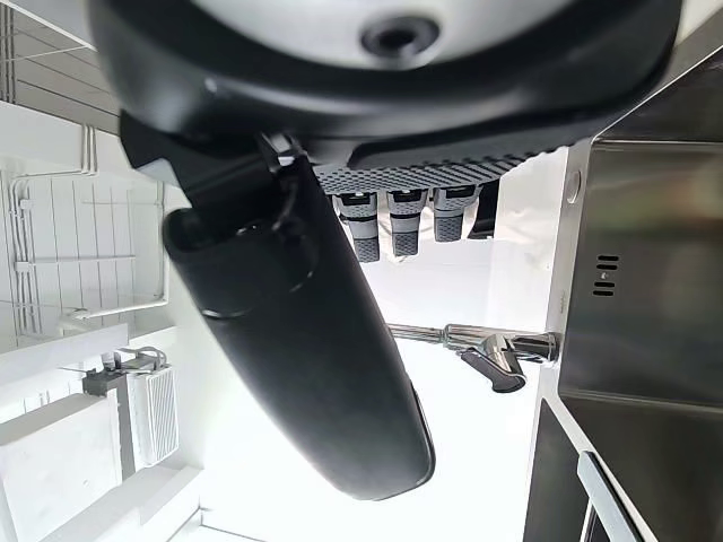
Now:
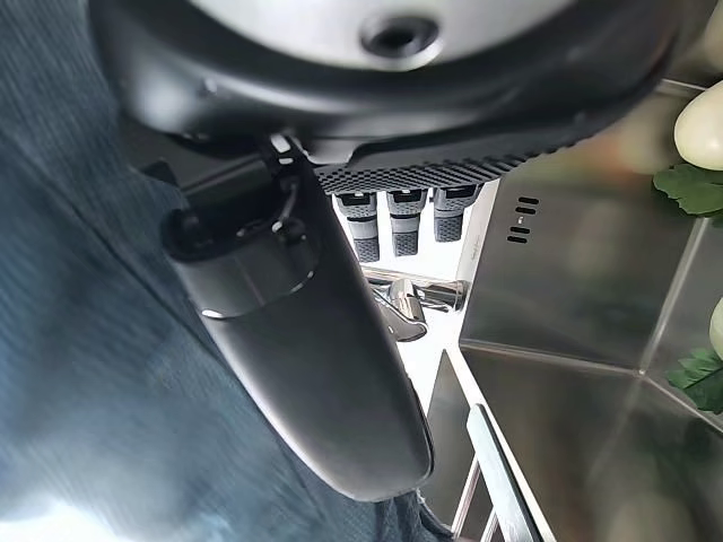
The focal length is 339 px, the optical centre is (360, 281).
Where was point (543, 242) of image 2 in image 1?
[632, 292]
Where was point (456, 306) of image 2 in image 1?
[551, 357]
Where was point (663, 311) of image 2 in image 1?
out of view
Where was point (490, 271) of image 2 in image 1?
[581, 322]
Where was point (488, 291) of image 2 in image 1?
[582, 341]
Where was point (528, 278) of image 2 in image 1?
[622, 326]
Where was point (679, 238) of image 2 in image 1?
out of view
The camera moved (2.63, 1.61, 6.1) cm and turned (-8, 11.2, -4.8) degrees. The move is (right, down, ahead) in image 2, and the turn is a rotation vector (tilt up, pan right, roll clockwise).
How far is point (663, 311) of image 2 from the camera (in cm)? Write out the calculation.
In image 1: out of view, so can't triangulate
Depth ≈ 32.9 cm
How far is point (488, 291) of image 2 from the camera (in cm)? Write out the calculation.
In image 1: (582, 341)
Lens distortion: small
Corrected for the turn = (582, 341) rotated by (8, -11.2, 4.8) degrees = (491, 303)
Disparity in y = 303 - 291 = 12 px
Pixels from centre = 303 - 281 = 22 px
Depth = (focal length · move down - pixels from centre · move ahead) / disparity = (339 · 1.61 - 22 · 6.1) / 12 = (545.79 - 134.2) / 12 = 411.59 / 12 = 34.3 cm
